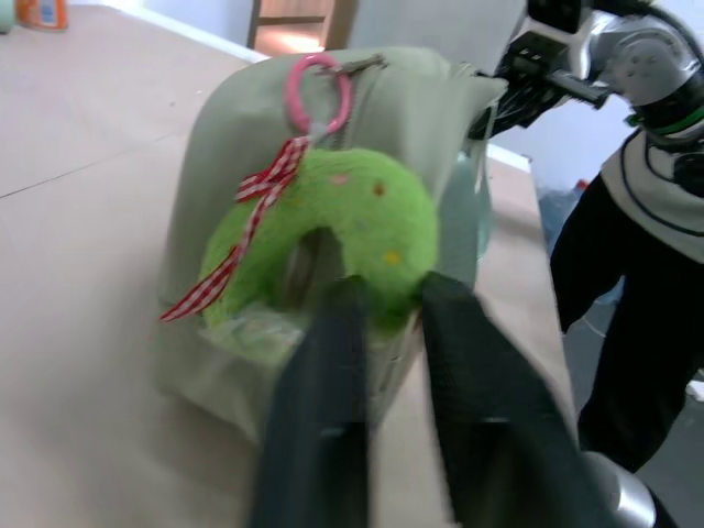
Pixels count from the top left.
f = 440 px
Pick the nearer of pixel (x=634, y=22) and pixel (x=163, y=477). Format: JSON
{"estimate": "pixel (x=163, y=477)"}

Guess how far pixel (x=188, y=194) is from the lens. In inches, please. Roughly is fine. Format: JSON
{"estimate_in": 6}

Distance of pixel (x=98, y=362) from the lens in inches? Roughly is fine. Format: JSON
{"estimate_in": 8}

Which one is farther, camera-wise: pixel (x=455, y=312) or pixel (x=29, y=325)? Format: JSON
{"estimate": "pixel (x=29, y=325)"}

